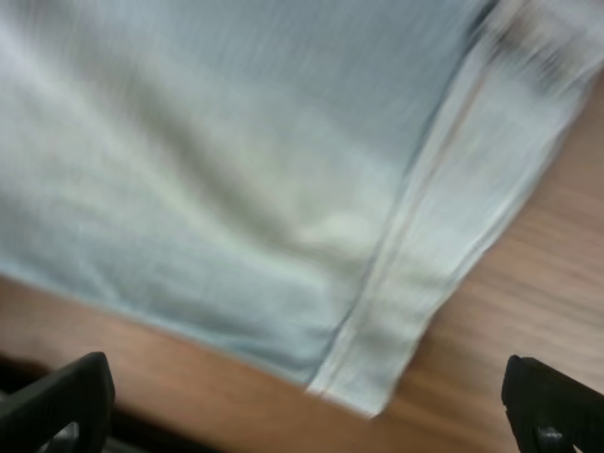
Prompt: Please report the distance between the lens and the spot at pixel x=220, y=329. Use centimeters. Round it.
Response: approx. 20cm

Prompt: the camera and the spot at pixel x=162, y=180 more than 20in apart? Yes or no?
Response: no

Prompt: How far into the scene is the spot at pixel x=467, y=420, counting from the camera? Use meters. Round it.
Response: approx. 0.20m

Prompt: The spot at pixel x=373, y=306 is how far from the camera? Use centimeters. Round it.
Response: approx. 18cm

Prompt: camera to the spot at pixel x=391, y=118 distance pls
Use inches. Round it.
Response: approx. 6in

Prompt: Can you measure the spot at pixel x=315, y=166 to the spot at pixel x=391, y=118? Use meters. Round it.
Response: approx. 0.03m

